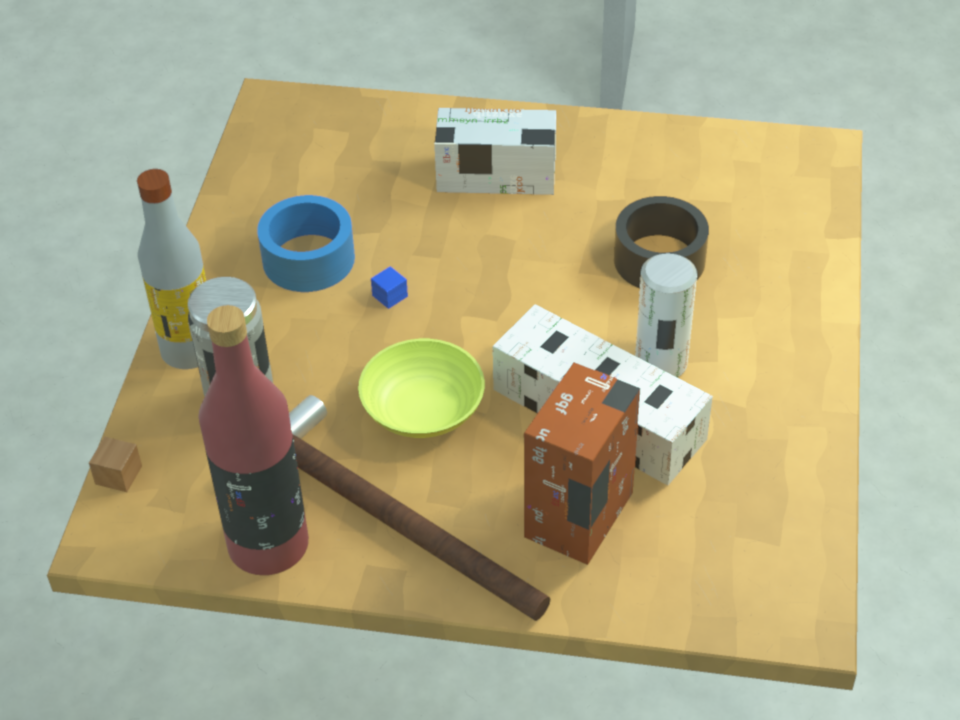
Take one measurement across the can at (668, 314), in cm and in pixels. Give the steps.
True size ≈ 5.3 cm
Edges: (638, 312), (692, 317)
Size in pixels = √((692 - 638)² + (317 - 312)²) = 54 px
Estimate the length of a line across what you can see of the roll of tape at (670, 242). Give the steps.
True size ≈ 9.7 cm
Edges: (614, 242), (707, 242)
Size in pixels = 707 - 614 = 93 px
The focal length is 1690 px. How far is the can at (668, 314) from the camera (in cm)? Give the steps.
Distance from the camera = focal length · true size / size in pixels = 1690 · 5.3 / 54 = 165.9 cm
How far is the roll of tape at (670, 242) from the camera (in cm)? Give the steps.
Distance from the camera = focal length · true size / size in pixels = 1690 · 9.7 / 93 = 176.3 cm
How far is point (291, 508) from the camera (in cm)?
150.4
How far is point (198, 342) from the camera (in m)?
1.590
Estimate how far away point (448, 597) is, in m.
1.531
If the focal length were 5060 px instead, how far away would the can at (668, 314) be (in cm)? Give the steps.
Distance from the camera = focal length · true size / size in pixels = 5060 · 5.3 / 54 = 496.6 cm
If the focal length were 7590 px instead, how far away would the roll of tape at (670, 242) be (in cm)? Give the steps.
Distance from the camera = focal length · true size / size in pixels = 7590 · 9.7 / 93 = 791.6 cm
